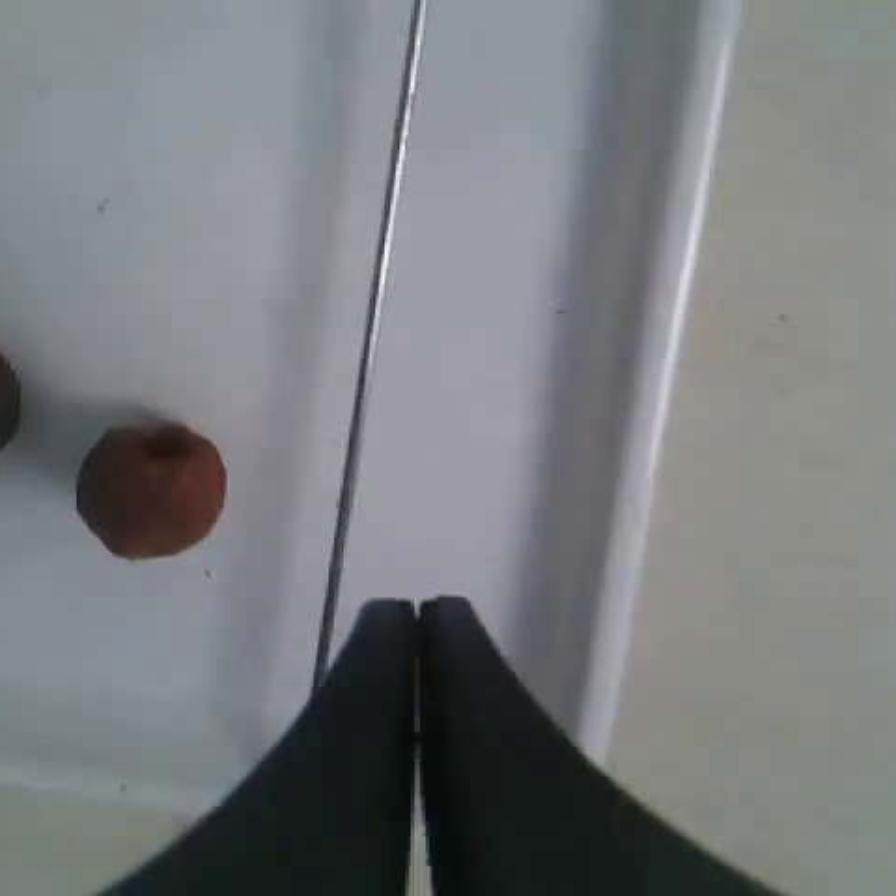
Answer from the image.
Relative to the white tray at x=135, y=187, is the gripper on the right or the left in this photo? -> right
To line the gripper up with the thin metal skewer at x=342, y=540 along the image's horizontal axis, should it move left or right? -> left
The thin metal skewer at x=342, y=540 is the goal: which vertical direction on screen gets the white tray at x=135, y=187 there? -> down
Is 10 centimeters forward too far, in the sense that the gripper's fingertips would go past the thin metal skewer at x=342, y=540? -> yes
